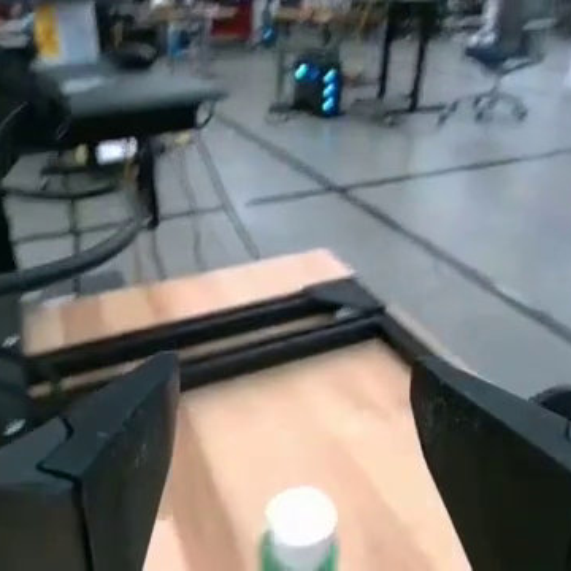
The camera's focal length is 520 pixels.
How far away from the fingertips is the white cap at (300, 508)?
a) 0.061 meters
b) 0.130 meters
b)
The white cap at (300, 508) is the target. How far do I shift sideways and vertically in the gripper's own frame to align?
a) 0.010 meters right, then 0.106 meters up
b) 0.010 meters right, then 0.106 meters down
b)
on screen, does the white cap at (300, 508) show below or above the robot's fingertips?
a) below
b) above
a)
